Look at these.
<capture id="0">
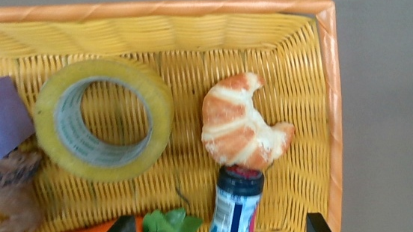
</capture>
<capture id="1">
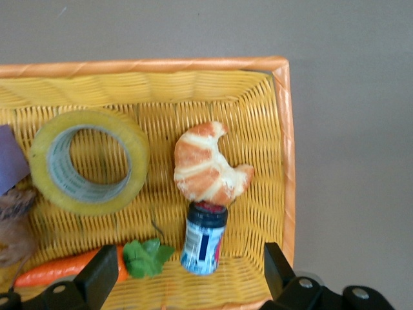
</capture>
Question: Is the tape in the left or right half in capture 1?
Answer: left

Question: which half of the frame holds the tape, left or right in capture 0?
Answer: left

